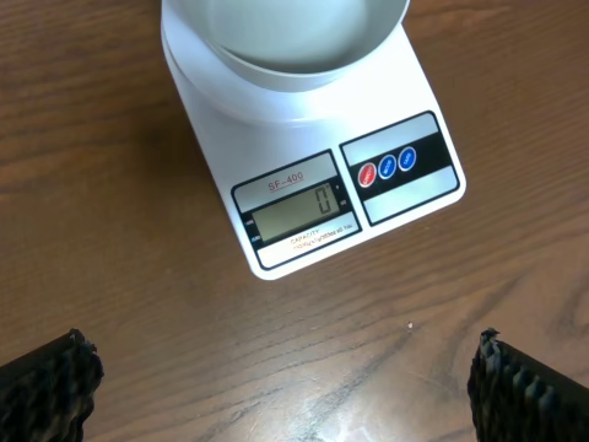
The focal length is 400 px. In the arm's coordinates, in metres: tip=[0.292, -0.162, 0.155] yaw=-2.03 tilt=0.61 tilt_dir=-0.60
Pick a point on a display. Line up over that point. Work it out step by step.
Display: at (311, 206)
Going straight down, the gripper lands at: (260, 311)
Error right in the image ≈ 0.029 m
Error up in the image ≈ 0.066 m
Image right, in the arm's axes = (cos(yaw), sin(yaw)) = (cos(-2.03), sin(-2.03)) = (-0.443, -0.896)
Image up, in the arm's axes = (-sin(yaw), cos(yaw)) = (0.896, -0.443)
Move = error right · image right + error up · image up = 0.029 · (-0.443, -0.896) + 0.066 · (0.896, -0.443) = (0.046, -0.055) m
Goal = tip + move = (0.292, -0.162) + (0.046, -0.055) = (0.338, -0.217) m
Distance to move = √(0.046² + (-0.055)²) = 0.072 m
Lined up before moving (within 0.02 m)? 0.072 ≥ 0.02, so no
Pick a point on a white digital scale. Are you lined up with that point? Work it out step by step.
White digital scale: at (331, 160)
Going straight down, the gripper lands at: (260, 311)
Error right in the image ≈ 0.042 m
Error up in the image ≈ 0.094 m
Image right, in the arm's axes = (cos(yaw), sin(yaw)) = (cos(-2.03), sin(-2.03)) = (-0.443, -0.896)
Image up, in the arm's axes = (-sin(yaw), cos(yaw)) = (0.896, -0.443)
Move = error right · image right + error up · image up = 0.042 · (-0.443, -0.896) + 0.094 · (0.896, -0.443) = (0.066, -0.079) m
Goal = tip + move = (0.292, -0.162) + (0.066, -0.079) = (0.358, -0.241) m
Distance to move = √(0.066² + (-0.079)²) = 0.103 m
Lined up (within 0.02 m)? 0.103 ≥ 0.02, so no
